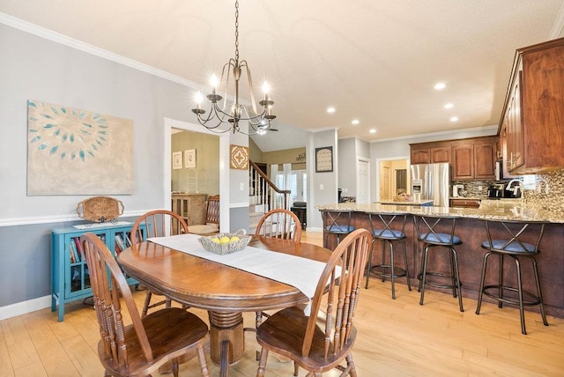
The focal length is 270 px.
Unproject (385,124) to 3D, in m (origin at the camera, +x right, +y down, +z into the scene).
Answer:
(2.33, -1.44, 6.12)

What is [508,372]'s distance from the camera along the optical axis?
1.70 m

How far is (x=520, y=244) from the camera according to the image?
90.0 inches

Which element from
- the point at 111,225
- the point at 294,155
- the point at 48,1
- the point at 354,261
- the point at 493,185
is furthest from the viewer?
the point at 294,155

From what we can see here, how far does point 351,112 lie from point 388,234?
9.73 feet

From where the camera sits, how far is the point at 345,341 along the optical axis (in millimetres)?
1226

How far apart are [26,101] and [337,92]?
3.62 meters

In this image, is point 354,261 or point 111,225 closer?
point 354,261

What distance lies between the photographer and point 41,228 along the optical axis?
2529 millimetres

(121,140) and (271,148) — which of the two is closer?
(121,140)

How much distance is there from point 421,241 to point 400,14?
2.12 m

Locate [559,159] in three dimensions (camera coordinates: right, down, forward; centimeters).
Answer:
(215, -22, 210)

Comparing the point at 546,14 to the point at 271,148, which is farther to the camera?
the point at 271,148

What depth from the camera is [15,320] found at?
7.64ft

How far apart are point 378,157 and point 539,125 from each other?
586 centimetres

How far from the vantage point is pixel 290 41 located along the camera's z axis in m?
2.70

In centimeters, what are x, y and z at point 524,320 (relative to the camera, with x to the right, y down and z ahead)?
(204, 111, 228)

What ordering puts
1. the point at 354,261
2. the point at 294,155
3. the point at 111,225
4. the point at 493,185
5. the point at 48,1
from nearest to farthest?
the point at 354,261, the point at 48,1, the point at 111,225, the point at 493,185, the point at 294,155

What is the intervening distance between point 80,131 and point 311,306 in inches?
114

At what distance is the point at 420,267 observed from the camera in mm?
3125

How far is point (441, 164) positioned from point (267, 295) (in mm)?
6754

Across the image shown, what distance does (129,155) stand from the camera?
3.09m

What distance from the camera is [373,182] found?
316 inches
